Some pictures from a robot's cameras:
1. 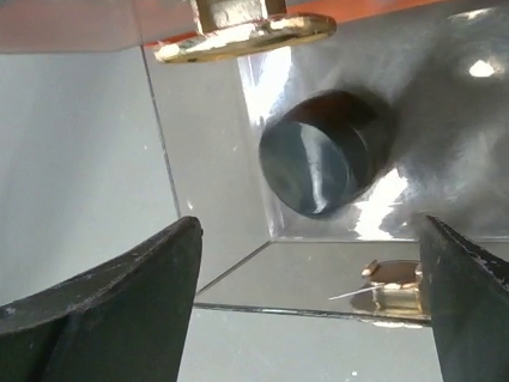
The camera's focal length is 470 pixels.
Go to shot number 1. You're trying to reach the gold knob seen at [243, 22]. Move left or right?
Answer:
My answer: left.
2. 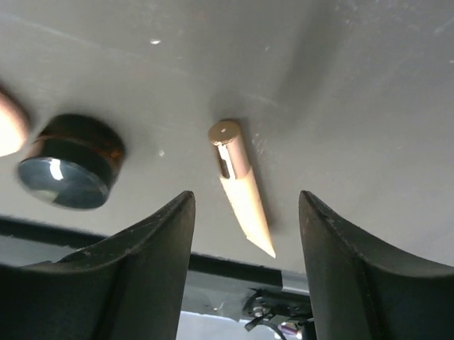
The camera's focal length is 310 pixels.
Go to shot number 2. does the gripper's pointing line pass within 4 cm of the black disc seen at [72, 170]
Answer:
no
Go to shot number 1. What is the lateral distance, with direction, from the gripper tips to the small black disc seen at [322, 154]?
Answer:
That's 0.4 cm right.
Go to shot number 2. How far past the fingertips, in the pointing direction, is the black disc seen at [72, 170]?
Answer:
Something like 1.1 cm.
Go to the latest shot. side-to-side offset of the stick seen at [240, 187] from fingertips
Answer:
About 0.4 cm left.
